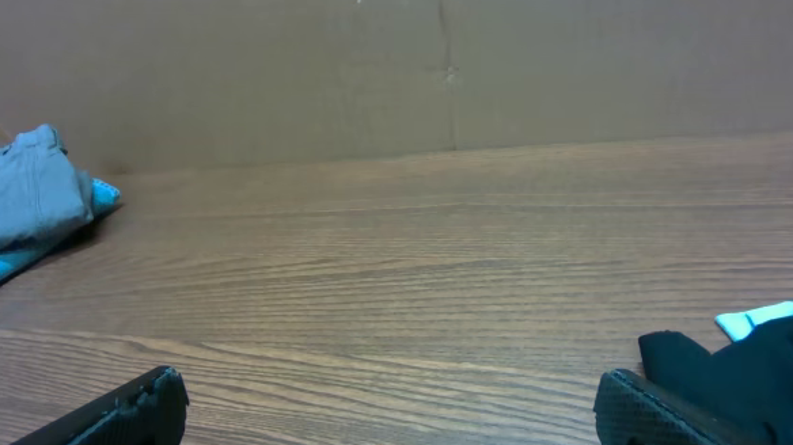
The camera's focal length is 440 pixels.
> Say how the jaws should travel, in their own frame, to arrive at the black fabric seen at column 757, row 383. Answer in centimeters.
Move the gripper 20 cm right, 11 cm down and 12 cm forward.
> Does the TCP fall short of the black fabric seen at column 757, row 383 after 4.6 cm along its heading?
Yep
